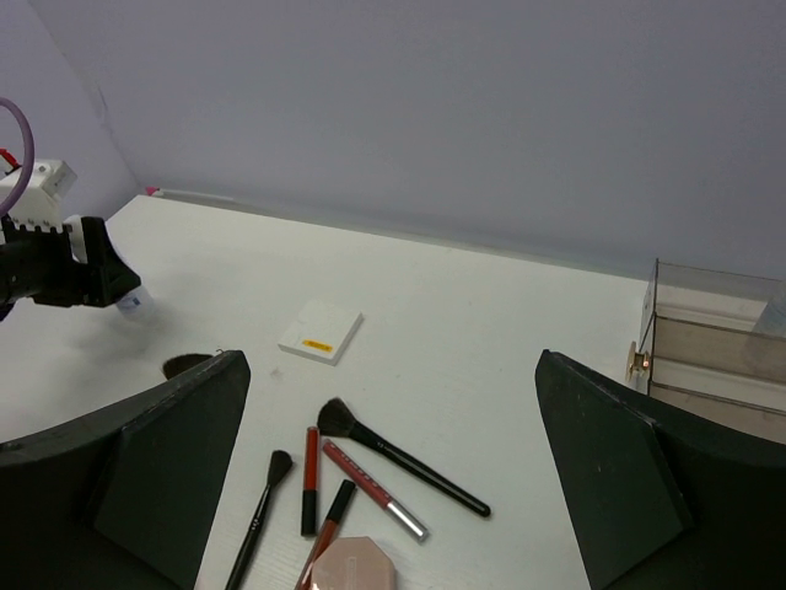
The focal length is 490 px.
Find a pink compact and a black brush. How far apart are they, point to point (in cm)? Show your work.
Pink compact: pixel (353, 564), depth ≈ 37.5 cm
Black brush: pixel (337, 420), depth ≈ 48.4 cm
Gap in the image plane ≈ 8.8 cm
Depth gap = 48.4 - 37.5 = 10.9 cm
Distance = √(gap in the image plane² + depth gap²) = √(8.8² + 10.9²) = 14.0 cm
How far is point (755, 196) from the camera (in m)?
0.485
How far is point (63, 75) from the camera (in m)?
0.755
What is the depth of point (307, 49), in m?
0.577
